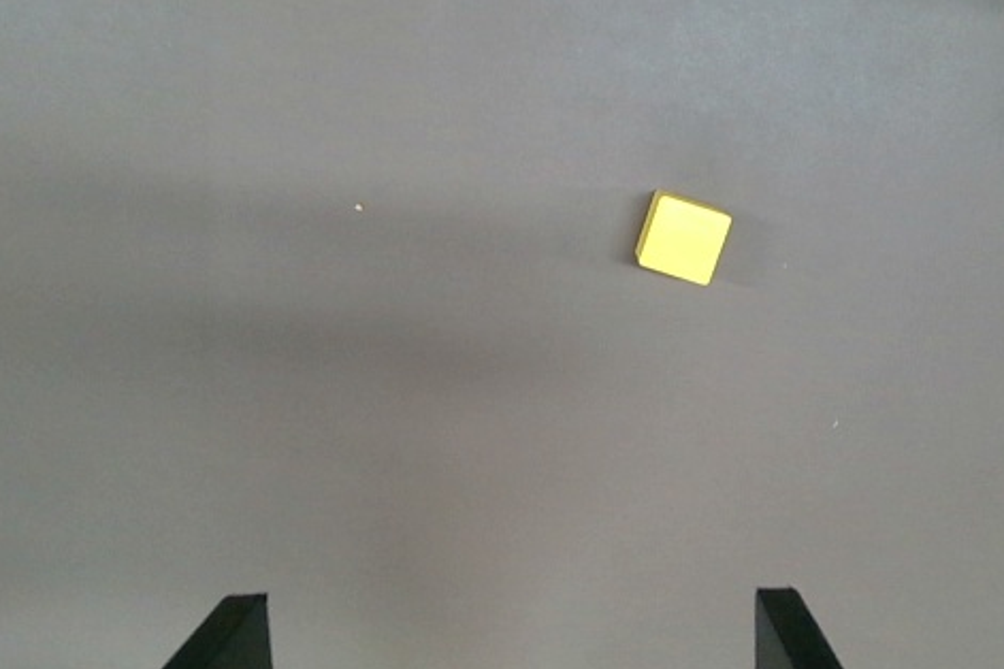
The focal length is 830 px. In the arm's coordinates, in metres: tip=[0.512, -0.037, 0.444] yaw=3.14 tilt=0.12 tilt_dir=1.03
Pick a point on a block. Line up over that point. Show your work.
Block: at (685, 239)
Going straight down, the gripper lands at: (583, 256)
Error right in the picture ≈ 0.069 m
Error up in the picture ≈ 0.019 m
Picture right, in the arm's axes = (cos(yaw), sin(yaw)) = (cos(3.14), sin(3.14)) = (-1.000, 0.002)
Picture up, in the arm's axes = (-sin(yaw), cos(yaw)) = (-0.002, -1.000)
Move = error right × picture right + error up × picture up = 0.069 × (-1.000, 0.002) + 0.019 × (-0.002, -1.000) = (-0.069, -0.019) m
Goal = tip + move = (0.512, -0.037) + (-0.069, -0.019) = (0.443, -0.056) m
Distance to move = √((-0.069)² + (-0.019)²) = 0.072 m
Already lined up (within 0.02 m)? 0.072 ≥ 0.02, so no
